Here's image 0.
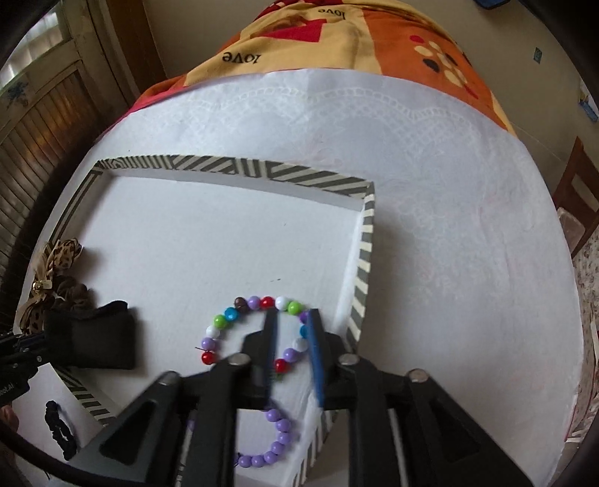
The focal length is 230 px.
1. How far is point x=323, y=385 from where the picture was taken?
2.7 inches
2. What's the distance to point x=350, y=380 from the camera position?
2.8 inches
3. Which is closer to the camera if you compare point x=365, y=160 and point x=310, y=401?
point x=310, y=401
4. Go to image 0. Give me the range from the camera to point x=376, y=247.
6.9 inches
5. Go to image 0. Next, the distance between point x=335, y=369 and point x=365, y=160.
7.1 inches
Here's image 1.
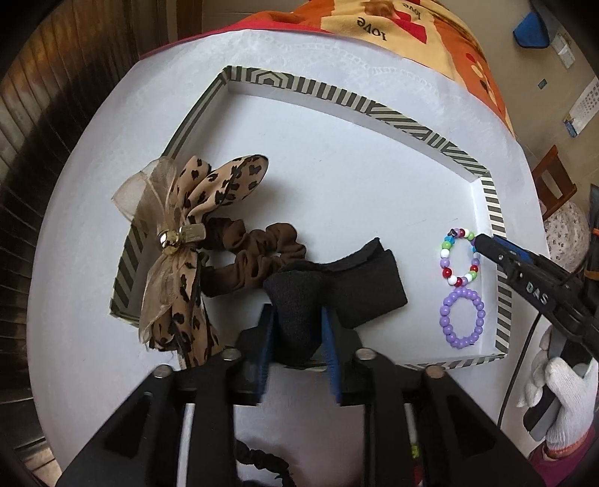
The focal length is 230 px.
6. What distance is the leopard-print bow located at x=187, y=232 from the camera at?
4.5 inches
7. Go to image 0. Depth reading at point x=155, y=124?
8.9 inches
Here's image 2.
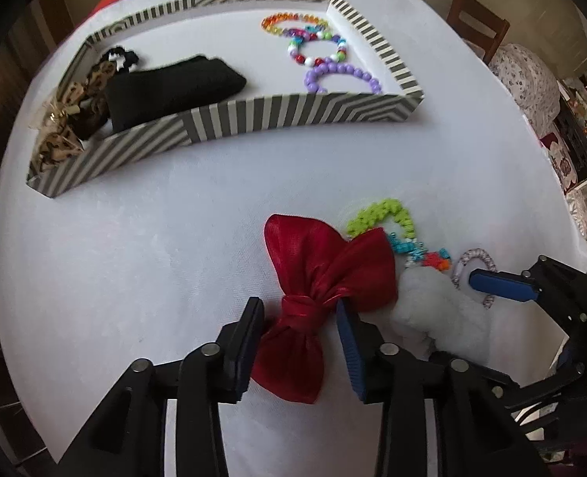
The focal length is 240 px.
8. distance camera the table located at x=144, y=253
5.1 inches
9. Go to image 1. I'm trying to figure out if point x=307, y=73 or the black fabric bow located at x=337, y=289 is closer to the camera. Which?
the black fabric bow located at x=337, y=289
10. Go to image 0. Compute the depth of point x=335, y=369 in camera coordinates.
3.0 inches
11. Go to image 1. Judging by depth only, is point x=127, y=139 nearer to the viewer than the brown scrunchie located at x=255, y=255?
no
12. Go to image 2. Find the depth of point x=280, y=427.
4.5 inches
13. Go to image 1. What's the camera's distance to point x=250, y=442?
4.6 inches
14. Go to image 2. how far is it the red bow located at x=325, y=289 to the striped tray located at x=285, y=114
4.5 inches
